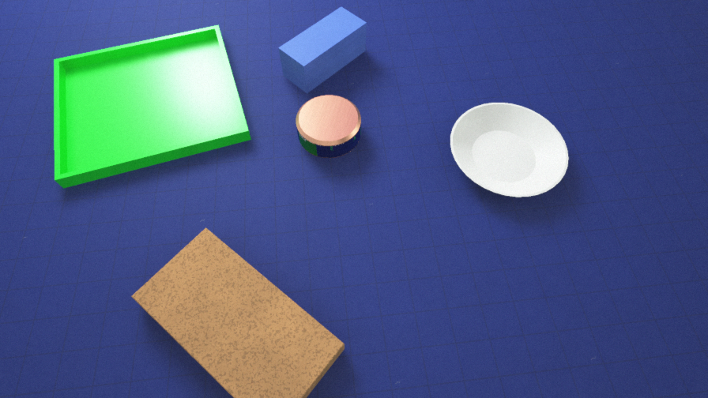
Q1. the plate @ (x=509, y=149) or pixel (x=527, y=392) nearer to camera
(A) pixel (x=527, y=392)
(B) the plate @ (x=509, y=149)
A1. (A)

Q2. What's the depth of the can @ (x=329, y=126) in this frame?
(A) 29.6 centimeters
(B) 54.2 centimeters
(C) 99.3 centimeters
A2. (B)

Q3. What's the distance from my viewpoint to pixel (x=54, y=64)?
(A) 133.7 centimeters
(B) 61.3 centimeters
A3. (B)

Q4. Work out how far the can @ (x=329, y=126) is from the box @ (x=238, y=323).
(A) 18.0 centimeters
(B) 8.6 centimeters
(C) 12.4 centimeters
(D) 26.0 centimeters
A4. (D)

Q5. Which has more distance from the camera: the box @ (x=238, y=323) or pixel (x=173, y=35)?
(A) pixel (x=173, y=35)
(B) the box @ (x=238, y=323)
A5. (A)

